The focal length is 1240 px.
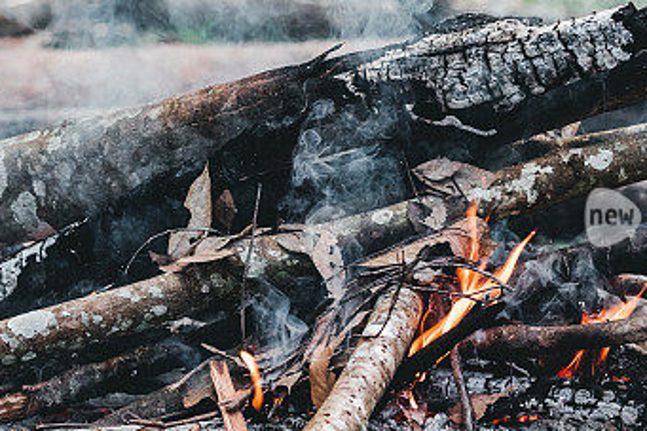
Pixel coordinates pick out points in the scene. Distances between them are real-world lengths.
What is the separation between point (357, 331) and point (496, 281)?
1.14ft

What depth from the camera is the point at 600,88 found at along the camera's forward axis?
2913 mm

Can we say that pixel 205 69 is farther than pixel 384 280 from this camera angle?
Yes

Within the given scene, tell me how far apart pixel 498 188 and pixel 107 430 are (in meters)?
1.05

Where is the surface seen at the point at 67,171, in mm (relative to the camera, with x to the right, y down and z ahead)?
(-602, -103, 2878)

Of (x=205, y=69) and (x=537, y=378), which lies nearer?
(x=537, y=378)

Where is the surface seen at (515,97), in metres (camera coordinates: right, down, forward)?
(0.43, -0.27, 2.84)

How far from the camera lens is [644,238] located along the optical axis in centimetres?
307

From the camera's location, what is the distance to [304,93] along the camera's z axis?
285cm

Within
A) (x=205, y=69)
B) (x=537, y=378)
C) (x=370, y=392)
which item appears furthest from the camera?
(x=205, y=69)

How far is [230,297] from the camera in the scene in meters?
2.83

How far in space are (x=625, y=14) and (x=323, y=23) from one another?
8.44ft

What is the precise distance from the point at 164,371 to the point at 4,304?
43cm

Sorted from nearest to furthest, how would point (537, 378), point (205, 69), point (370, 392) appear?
point (370, 392), point (537, 378), point (205, 69)

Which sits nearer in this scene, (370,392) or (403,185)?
(370,392)

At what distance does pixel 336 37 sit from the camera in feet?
16.4

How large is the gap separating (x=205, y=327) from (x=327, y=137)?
54 centimetres

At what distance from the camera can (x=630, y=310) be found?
288cm

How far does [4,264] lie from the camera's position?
120 inches

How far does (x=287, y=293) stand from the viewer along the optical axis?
2.89 meters

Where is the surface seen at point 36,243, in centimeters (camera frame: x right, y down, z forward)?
(-73, 7, 310)

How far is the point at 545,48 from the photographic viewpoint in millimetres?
2779

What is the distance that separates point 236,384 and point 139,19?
3.01 metres
